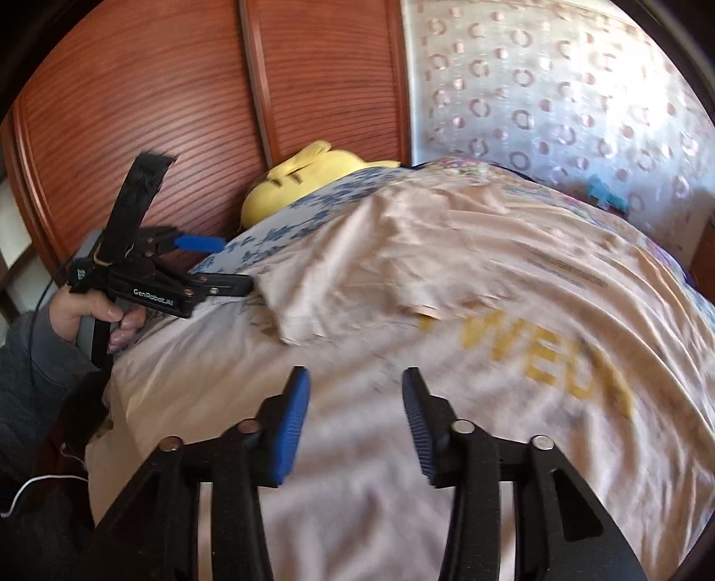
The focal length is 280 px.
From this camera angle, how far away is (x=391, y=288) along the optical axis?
20.3 centimetres

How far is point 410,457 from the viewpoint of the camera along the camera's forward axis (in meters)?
0.116

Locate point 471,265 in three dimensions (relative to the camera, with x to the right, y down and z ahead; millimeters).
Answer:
(96, -32, 211)

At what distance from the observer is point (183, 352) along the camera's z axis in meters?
0.178

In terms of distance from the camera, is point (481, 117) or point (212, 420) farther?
point (481, 117)

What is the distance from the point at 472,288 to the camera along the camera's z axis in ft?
0.633

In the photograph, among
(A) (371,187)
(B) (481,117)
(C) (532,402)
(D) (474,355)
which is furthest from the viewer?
(B) (481,117)

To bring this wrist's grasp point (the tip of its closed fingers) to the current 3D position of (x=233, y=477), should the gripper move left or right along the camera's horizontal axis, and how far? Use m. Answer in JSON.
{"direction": "left", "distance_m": 0.030}

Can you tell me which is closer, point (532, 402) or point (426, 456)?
point (426, 456)

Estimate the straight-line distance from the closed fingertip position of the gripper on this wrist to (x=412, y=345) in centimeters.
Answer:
5.1

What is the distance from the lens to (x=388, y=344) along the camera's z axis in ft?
0.552

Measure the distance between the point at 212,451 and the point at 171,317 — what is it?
18.5 cm

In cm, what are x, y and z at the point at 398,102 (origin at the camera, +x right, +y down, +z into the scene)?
(19.7, -91.6, 98.7)

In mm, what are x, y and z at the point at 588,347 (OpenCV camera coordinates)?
(163, 30, 139)

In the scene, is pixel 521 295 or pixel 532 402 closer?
pixel 532 402

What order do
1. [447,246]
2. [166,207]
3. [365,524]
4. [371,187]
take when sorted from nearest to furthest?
[365,524] → [447,246] → [371,187] → [166,207]

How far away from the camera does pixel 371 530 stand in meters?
0.093

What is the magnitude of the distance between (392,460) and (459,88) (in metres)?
2.212

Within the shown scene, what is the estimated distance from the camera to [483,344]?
6.23 inches

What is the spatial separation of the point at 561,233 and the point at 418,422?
0.277 m

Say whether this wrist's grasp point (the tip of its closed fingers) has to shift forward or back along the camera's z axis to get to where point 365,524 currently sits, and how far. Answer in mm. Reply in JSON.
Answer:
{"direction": "back", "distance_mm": 34}

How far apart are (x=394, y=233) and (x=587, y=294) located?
187mm

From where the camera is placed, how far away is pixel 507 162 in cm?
156.1

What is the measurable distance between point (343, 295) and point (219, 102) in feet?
2.452

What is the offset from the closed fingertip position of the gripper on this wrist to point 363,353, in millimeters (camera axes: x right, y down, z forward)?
(4, -7, 36)

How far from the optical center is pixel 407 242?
24.3cm

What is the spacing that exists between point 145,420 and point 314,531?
0.455 ft
